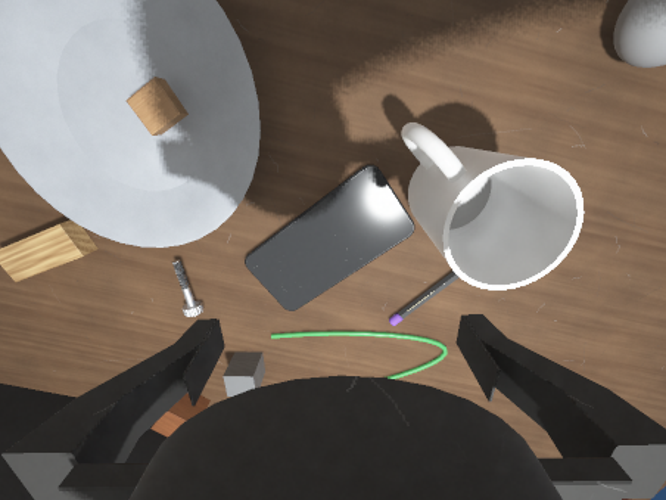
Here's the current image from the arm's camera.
shift to point the fingers at the block seen at column 243, row 372: 0.10 m to the left / 0.15 m down
TCP-closest the block seen at column 156, row 106 or the mug: the mug
the pencil L/R of the gripper: right
pre-approach TCP alignment for the plate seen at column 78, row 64: 0.19 m to the left / 0.11 m up
